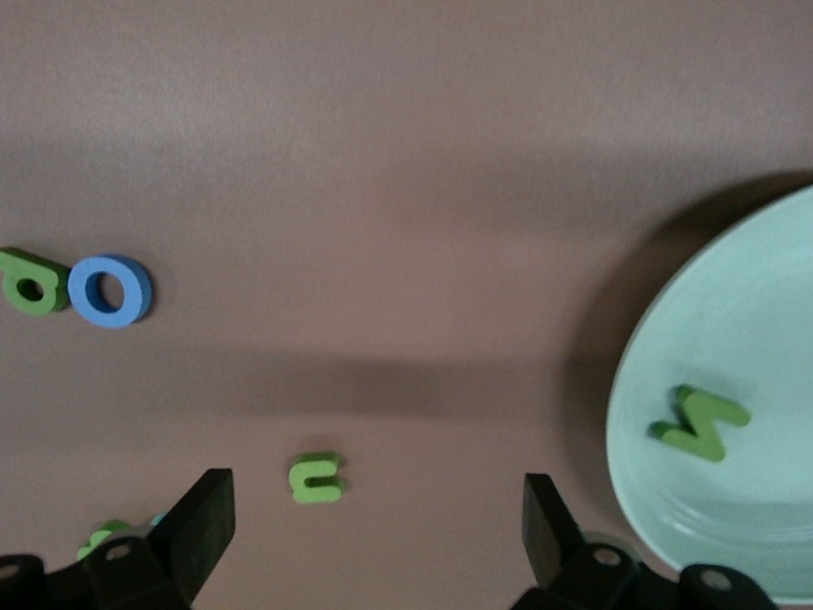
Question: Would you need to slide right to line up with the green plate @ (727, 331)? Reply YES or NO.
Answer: YES.

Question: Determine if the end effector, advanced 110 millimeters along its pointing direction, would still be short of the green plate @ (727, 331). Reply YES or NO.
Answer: NO.

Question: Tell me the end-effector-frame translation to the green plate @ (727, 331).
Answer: 152 millimeters right, 48 millimeters up, 59 millimeters forward.

